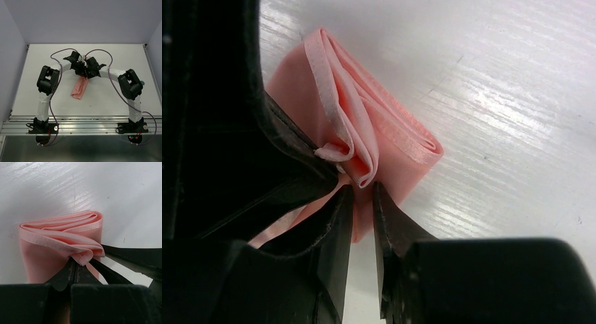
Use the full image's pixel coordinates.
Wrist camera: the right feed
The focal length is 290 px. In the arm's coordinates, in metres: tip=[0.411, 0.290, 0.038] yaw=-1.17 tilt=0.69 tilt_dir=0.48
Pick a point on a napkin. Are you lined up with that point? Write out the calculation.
Napkin: pixel (356, 133)
Where the gripper would land if lowered straight down: (362, 190)
Offset right in the picture ~ 0.001 m
Offset up in the picture ~ 0.033 m
Picture right, in the arm's axes = (cos(yaw), sin(yaw)) = (cos(-1.17), sin(-1.17)) = (0.390, -0.921)
Picture up, in the arm's axes = (-sin(yaw), cos(yaw)) = (0.921, 0.390)
Move = offset right * picture right + offset up * picture up = 0.001 * (0.390, -0.921) + 0.033 * (0.921, 0.390) = (0.031, 0.012) m
New position = tip + move = (0.411, 0.290) + (0.031, 0.012) = (0.442, 0.302) m
Length of the move = sqrt(0.031**2 + 0.012**2) = 0.033 m
Lined up (within 0.02 m)? 0.033 >= 0.02, so no
